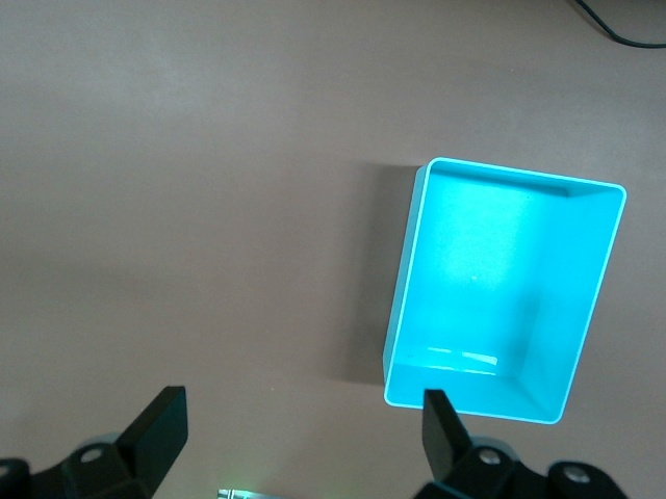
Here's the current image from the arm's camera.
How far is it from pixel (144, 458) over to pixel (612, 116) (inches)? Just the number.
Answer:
26.1
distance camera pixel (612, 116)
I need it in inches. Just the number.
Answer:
21.7
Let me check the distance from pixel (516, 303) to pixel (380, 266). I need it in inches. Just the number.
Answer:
8.4
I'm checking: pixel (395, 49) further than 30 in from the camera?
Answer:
nope
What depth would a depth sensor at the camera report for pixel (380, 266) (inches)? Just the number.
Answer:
23.3
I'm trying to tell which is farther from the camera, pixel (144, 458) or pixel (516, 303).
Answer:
pixel (516, 303)
